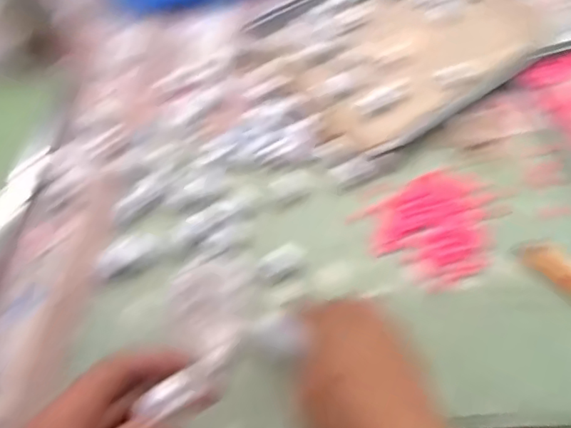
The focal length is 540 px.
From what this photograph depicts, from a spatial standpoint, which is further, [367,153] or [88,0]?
[88,0]

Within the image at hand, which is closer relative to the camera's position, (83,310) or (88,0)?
(83,310)

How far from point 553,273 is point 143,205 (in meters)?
0.391

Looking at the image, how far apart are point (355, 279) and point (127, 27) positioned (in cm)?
44.3

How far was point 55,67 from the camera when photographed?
0.679 metres

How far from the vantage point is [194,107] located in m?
0.617

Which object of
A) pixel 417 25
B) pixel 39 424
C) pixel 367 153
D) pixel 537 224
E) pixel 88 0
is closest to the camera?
pixel 39 424

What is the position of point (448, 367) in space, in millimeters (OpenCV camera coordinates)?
(135, 125, 438)

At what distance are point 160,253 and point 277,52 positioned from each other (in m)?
0.271

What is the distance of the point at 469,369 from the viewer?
1.434ft

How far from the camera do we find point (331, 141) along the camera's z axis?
1.829 ft

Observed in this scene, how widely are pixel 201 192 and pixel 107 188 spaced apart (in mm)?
96

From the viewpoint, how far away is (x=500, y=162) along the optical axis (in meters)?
0.539

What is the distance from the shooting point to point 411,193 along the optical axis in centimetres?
52.7

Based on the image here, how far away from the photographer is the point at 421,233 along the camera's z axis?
50.6cm

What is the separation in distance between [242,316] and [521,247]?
0.260 meters

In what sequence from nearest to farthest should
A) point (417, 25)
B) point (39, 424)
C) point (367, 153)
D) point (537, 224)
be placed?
point (39, 424), point (537, 224), point (367, 153), point (417, 25)

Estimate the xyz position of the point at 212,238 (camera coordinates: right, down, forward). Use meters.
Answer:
(-0.062, 0.020, 0.523)

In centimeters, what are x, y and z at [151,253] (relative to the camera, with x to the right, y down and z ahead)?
(-11.5, 3.2, 52.7)

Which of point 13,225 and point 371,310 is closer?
point 371,310

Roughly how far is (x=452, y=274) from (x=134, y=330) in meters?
0.276

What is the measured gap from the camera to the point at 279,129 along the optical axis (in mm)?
575

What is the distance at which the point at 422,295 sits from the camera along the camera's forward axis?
47.5 centimetres
